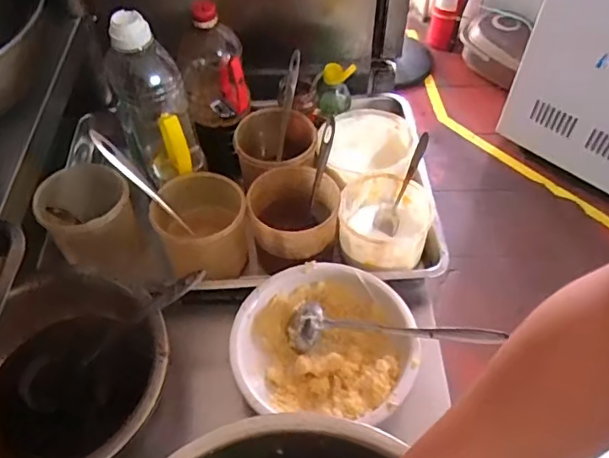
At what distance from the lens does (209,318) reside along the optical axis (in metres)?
0.78

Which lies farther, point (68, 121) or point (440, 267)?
point (68, 121)

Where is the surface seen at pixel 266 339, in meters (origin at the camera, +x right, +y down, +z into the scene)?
(-0.050, 0.144, 0.675)

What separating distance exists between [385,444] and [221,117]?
1.779 ft

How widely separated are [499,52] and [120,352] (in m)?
2.31

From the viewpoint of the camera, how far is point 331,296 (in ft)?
2.35

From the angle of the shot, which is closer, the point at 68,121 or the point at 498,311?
the point at 68,121

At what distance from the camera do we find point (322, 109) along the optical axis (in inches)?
35.95

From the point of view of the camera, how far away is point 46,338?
68.3cm

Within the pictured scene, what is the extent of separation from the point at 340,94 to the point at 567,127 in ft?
4.60

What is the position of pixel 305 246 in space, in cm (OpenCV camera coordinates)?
(0.2, 2.4, 71.0)

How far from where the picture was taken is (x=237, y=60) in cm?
76.2

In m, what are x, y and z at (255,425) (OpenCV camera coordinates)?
(-0.050, 0.199, 0.523)

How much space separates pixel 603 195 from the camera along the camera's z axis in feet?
6.55

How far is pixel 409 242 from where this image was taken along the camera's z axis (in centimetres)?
71.9

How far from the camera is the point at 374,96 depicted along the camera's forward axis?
961mm

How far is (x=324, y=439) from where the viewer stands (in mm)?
536

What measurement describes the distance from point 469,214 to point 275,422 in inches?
65.33

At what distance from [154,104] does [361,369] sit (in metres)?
0.45

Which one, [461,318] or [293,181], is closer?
[293,181]

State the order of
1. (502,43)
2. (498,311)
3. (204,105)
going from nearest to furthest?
(204,105) < (498,311) < (502,43)

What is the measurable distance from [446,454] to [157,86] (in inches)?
22.31

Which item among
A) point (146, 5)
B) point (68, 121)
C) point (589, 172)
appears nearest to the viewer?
point (68, 121)
